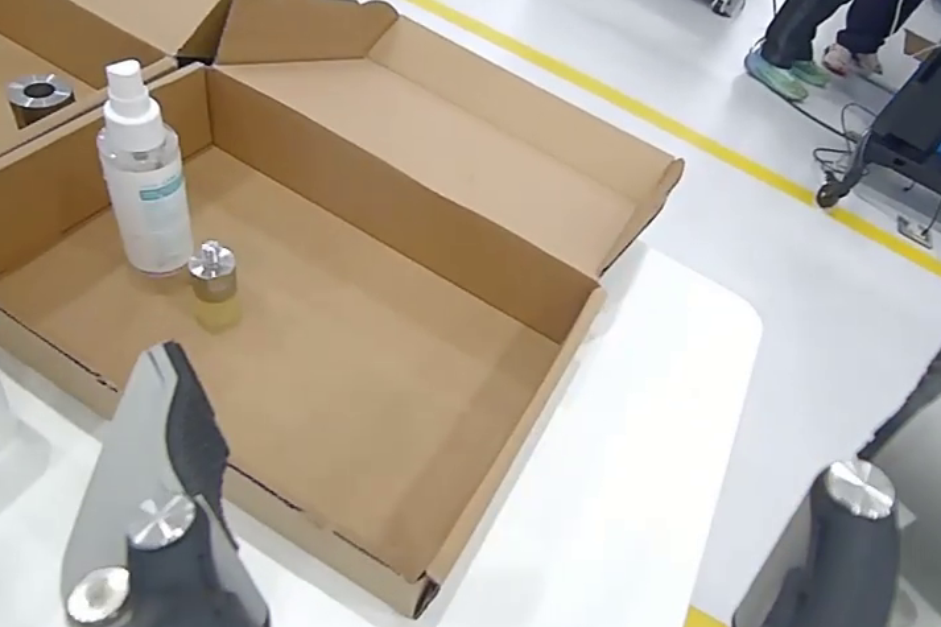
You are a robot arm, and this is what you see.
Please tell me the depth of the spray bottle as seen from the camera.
Depth: 33.8 cm.

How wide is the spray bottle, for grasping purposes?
About 4.1 cm.

